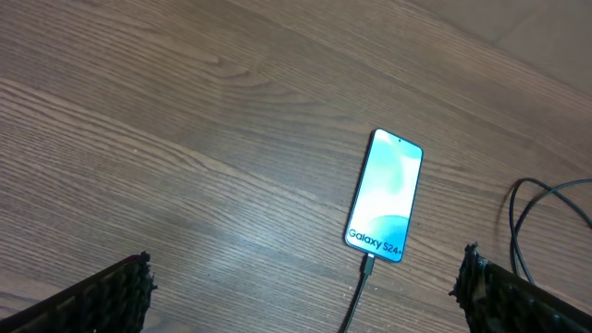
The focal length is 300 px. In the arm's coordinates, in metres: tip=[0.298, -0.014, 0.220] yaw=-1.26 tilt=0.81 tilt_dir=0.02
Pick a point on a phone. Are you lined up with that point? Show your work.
Phone: pixel (376, 229)
Where the gripper would land if lowered straight down: (229, 267)
Gap right in the picture: about 0.165 m
Gap up in the picture: about 0.043 m
Picture right, in the arm's axes = (cos(yaw), sin(yaw)) = (cos(-1.26), sin(-1.26)) = (0.306, -0.952)
Picture up, in the arm's axes = (-sin(yaw), cos(yaw)) = (0.952, 0.306)
Move = gap right * picture right + gap up * picture up = 0.165 * (0.306, -0.952) + 0.043 * (0.952, 0.306) = (0.091, -0.144) m
Target = tip + move = (0.298, -0.014) + (0.091, -0.144) = (0.389, -0.158) m
Length of the move = sqrt(0.091^2 + (-0.144)^2) = 0.170 m
Lined up (within 0.02 m)? 0.170 >= 0.02, so no
